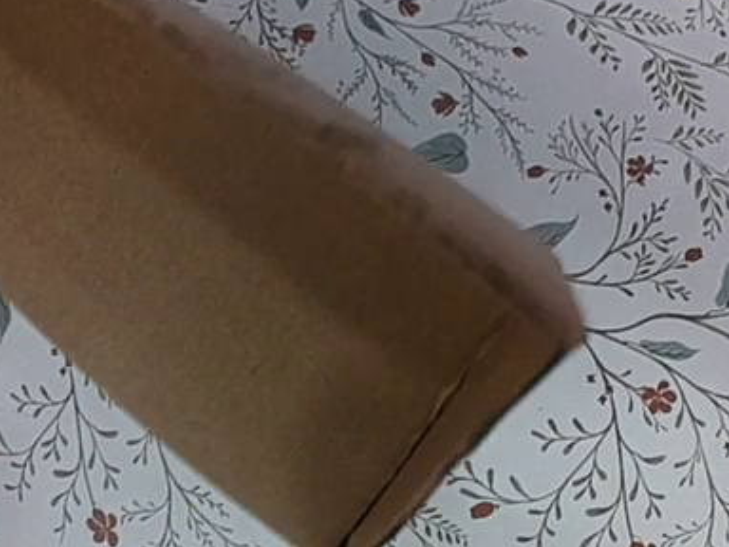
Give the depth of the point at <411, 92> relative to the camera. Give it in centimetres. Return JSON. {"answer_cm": 29.5}
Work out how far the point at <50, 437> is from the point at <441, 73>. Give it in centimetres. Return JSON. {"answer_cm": 25.6}
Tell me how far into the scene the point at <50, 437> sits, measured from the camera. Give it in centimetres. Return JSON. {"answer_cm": 28.2}
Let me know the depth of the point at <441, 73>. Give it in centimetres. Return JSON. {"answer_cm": 29.5}
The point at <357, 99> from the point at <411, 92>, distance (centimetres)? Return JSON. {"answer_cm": 2.5}
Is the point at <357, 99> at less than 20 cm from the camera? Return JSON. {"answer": false}
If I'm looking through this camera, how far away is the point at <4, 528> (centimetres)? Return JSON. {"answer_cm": 27.7}
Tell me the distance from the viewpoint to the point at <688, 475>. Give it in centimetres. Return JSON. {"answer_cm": 26.1}
